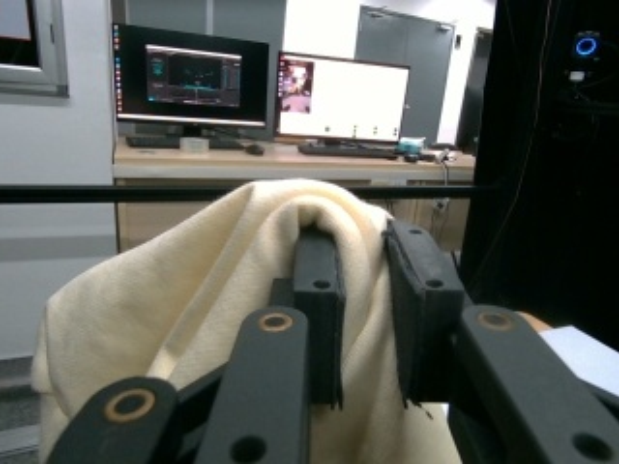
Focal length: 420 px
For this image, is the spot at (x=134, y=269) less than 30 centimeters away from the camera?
yes
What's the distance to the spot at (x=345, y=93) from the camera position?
about 191 centimeters
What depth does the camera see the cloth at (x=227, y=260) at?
about 11 centimeters
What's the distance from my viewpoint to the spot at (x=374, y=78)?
about 193 centimeters
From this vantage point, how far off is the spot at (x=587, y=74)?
about 144 centimeters
